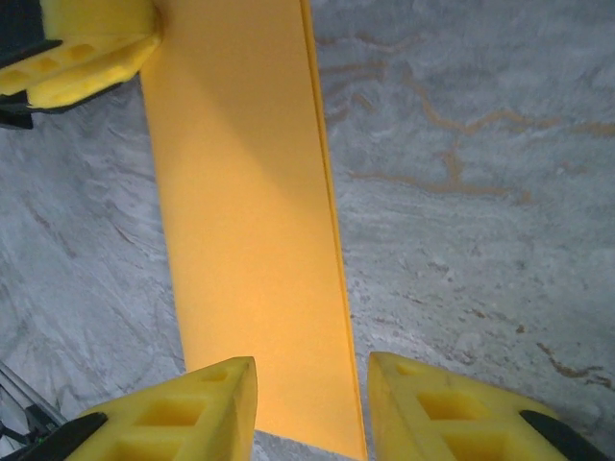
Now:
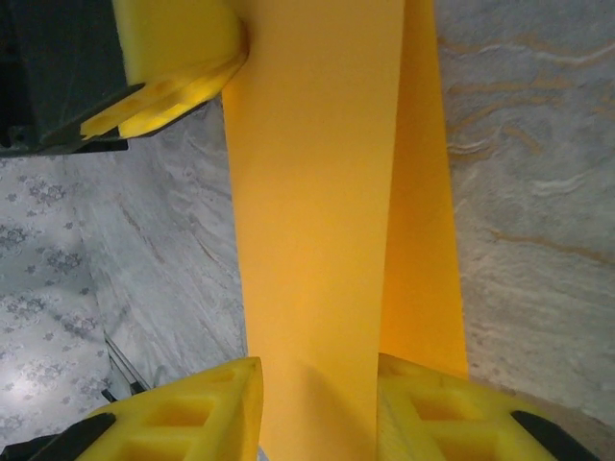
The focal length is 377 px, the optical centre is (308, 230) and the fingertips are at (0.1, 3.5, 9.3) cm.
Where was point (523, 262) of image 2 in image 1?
[368, 193]
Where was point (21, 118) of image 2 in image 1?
out of view
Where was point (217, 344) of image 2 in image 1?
[131, 329]
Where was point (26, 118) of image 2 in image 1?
out of view
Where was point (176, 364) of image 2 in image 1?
[84, 366]
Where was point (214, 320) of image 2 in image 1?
[129, 304]
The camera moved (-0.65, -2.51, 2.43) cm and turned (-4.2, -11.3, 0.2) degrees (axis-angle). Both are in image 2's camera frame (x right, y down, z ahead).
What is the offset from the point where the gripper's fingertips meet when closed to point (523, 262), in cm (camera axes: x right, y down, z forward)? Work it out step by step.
Match in image 1: (368, 193)
Lens distortion: small
With the camera's turn undone = (368, 193) rotated by (4.2, 11.3, -0.2) degrees = (449, 162)
Disparity in y = 162 - 262 = -100 px
Pixels from centre = 162 - 230 = -68 px
Depth = (focal length * move down - pixels from centre * move ahead) / disparity = (377 * (-2.51) - (-68) * 2.43) / (-100) = (-946.27 - (-165.24)) / (-100) = -781.03 / (-100) = 7.8 cm
Right of the camera = (x - centre x) * depth / focal length = (523 - 308) * 7.8 / 377 = 4.4 cm
Down from the camera = (y - centre y) * depth / focal length = (262 - 230) * 7.8 / 377 = 0.7 cm
Offset = (right, down, depth) - fingertips = (4.4, 0.7, 7.8) - (0.1, 3.5, 9.3) = (4.3, -2.8, -1.5) cm
Would closing now pinch that exact spot? no
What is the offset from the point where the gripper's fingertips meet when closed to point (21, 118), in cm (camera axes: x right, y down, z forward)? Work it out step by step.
Match in image 1: out of view, so can't triangulate
Estimated depth ≈ 12.2 cm
Right of the camera = (x - centre x) * depth / focal length = (21 - 308) * 12.2 / 377 = -9.3 cm
Down from the camera = (y - centre y) * depth / focal length = (118 - 230) * 12.2 / 377 = -3.6 cm
Offset = (right, down, depth) - fingertips = (-9.3, -3.6, 12.2) - (0.1, 3.5, 9.3) = (-9.4, -7.1, 2.9) cm
Would closing now pinch that exact spot? no
